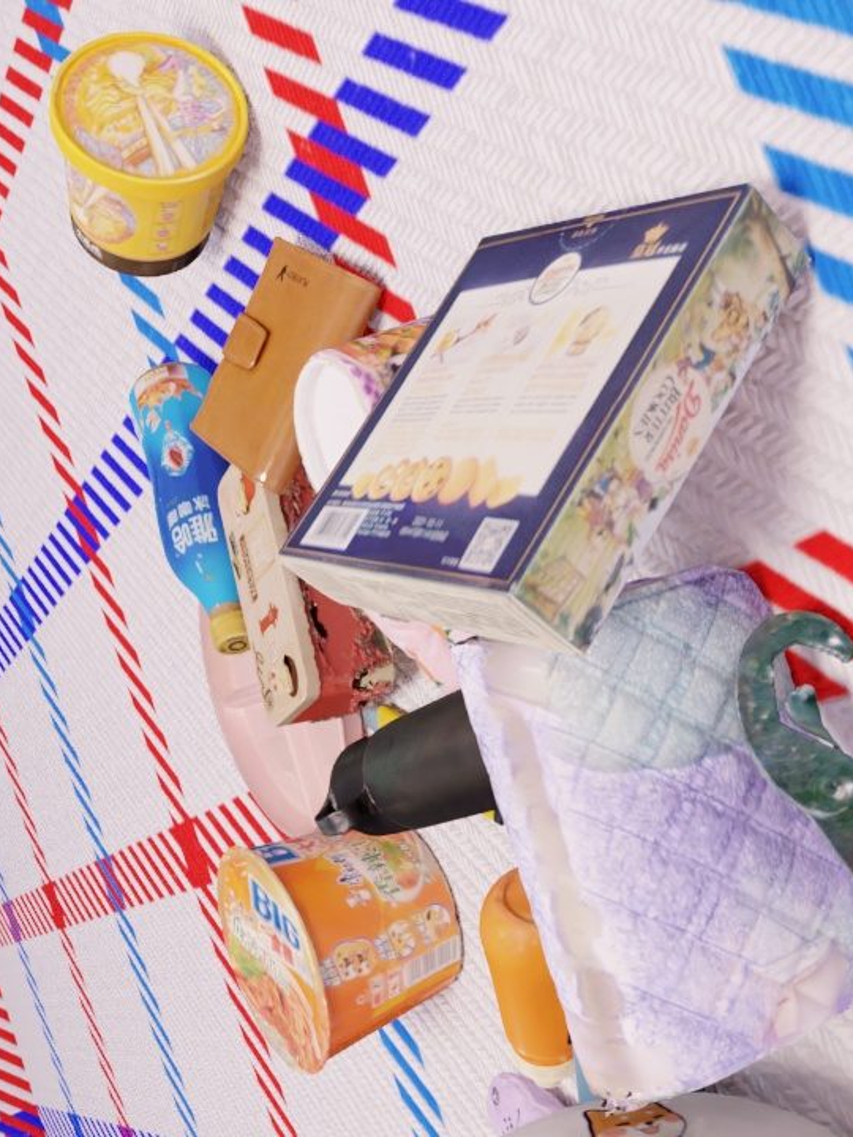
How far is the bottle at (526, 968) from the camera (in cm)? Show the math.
Edge pixels: (502, 876), (571, 1094)
Physical size across the view ≈ 12.5 cm
Size in pixels = sqrt((571 - 502)^2 + (1094 - 876)^2) = 229 px
Focal length ≈ 1450 px
Distance = focal length * physical size / size in pixels = 1450 * 12.5 / 229 = 79.1 cm
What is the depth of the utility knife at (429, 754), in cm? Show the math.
Edge pixels: (365, 763), (484, 764)
Physical size across the view ≈ 7.2 cm
Size in pixels = sqrt((484 - 365)^2 + (764 - 763)^2) = 119 px
Distance = focal length * physical size / size in pixels = 1450 * 7.2 / 119 = 87.7 cm
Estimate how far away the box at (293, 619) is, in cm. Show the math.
Edge pixels: (231, 466), (292, 724)
Physical size across the view ≈ 16.5 cm
Size in pixels = sqrt((292 - 231)^2 + (724 - 466)^2) = 265 px
Distance = focal length * physical size / size in pixels = 1450 * 16.5 / 265 = 90.3 cm
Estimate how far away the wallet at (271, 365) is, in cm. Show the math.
Edge pixels: (331, 260), (233, 467)
Physical size across the view ≈ 13.4 cm
Size in pixels = sqrt((331 - 233)^2 + (467 - 260)^2) = 229 px
Distance = focal length * physical size / size in pixels = 1450 * 13.4 / 229 = 84.8 cm
